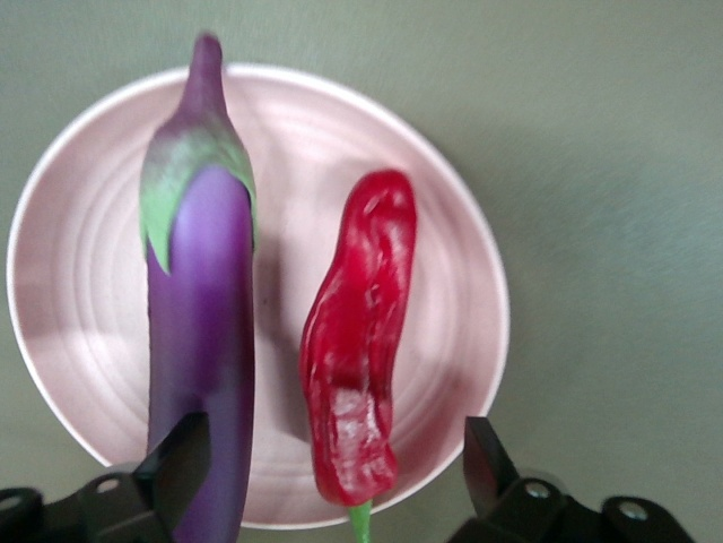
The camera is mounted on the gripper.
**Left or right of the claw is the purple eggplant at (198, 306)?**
Left, no doubt.

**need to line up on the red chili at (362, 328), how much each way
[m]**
Approximately 0.009 meters to the right and 0.043 meters up.

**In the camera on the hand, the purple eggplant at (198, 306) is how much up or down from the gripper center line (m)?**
Target offset 0.055 meters up.

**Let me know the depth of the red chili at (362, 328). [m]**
Its depth is about 0.162 meters.

